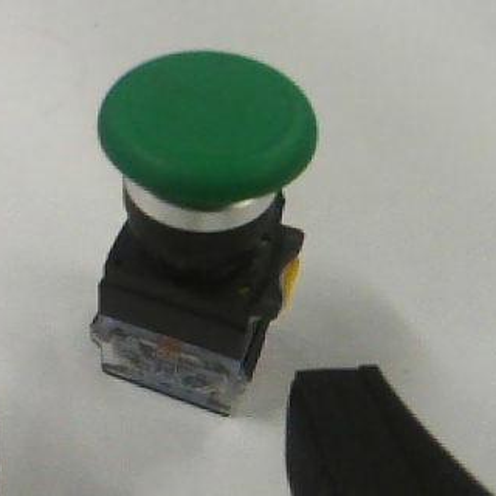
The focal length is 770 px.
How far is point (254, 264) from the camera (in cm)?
14.3
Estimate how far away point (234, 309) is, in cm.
14.0
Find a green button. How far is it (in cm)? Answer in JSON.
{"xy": [210, 129], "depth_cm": 12.4}
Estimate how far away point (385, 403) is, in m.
0.098
